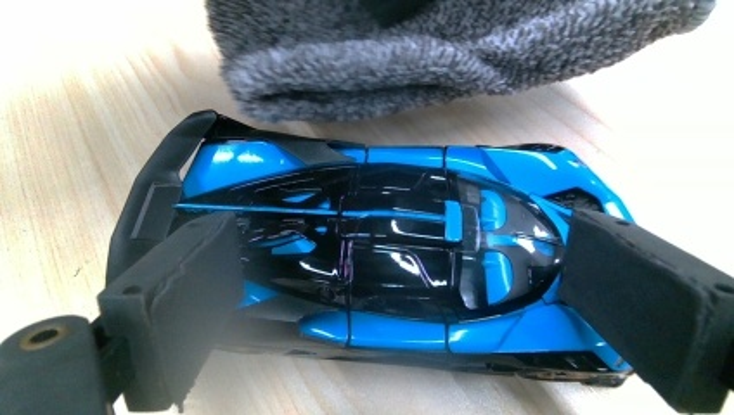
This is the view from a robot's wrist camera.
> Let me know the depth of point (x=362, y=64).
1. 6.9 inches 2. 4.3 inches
2
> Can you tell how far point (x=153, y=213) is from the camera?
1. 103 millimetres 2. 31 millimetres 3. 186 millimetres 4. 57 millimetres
1
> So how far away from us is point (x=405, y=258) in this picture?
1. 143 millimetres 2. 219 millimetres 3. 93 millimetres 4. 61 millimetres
3
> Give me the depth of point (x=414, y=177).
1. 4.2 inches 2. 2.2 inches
1
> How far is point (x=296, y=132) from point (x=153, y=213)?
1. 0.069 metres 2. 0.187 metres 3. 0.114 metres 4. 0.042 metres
1
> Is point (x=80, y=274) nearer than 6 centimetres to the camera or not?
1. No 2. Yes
1
